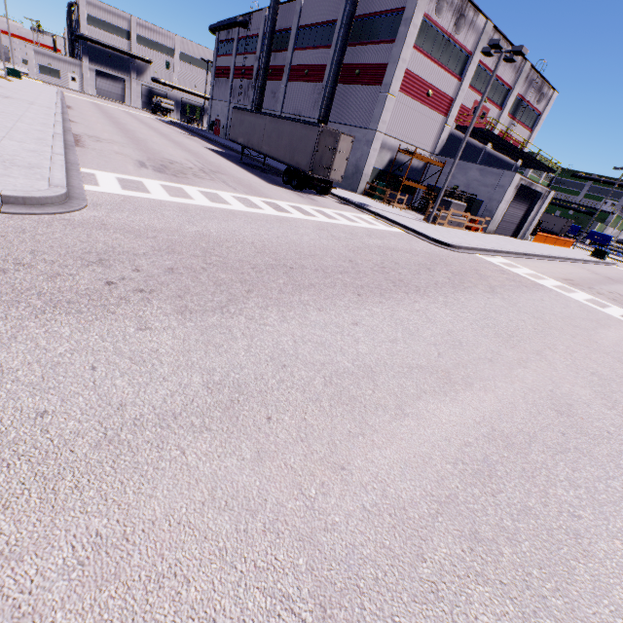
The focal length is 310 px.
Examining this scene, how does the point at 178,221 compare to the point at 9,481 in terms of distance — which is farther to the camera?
the point at 178,221

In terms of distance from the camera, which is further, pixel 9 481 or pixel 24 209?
pixel 24 209

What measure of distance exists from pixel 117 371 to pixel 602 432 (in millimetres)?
7097

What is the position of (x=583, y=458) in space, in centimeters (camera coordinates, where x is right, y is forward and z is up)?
(376, 431, -203)

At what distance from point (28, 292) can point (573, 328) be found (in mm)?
13248

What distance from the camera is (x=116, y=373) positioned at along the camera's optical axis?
3.43m

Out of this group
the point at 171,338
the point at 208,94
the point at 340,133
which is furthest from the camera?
the point at 208,94

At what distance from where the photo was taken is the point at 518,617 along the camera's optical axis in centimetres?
241

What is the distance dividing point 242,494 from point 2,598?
1.48 meters

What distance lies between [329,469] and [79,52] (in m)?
101

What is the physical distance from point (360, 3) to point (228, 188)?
2334 centimetres

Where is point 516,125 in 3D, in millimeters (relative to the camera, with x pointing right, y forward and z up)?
(22530, 34250, 20496)

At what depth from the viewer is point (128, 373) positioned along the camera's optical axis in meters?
3.47

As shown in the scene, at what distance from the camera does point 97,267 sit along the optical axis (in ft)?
17.3

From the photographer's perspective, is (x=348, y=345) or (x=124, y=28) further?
(x=124, y=28)

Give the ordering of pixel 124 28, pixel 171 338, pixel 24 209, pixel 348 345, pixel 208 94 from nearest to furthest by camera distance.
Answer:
1. pixel 171 338
2. pixel 348 345
3. pixel 24 209
4. pixel 124 28
5. pixel 208 94

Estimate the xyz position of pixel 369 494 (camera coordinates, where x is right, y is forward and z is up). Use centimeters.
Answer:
(55, 298, -175)

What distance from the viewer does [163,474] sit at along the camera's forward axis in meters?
2.63

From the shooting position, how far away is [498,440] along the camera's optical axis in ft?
13.6

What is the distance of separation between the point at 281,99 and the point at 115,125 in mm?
17842

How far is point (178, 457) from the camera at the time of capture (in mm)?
2795

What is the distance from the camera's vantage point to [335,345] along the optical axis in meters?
5.14

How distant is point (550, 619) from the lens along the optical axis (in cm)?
246
